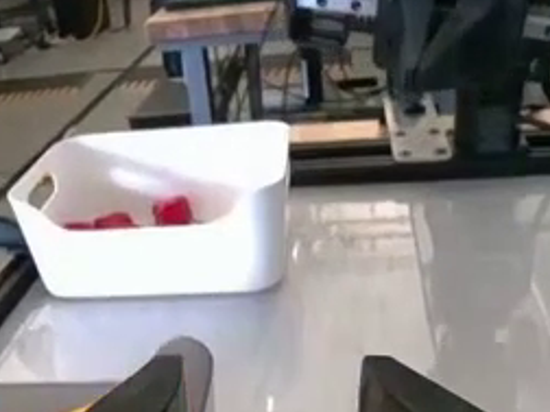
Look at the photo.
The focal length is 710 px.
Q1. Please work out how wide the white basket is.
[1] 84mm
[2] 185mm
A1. [2]

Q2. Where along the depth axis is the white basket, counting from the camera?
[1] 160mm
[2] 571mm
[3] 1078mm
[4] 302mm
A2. [2]

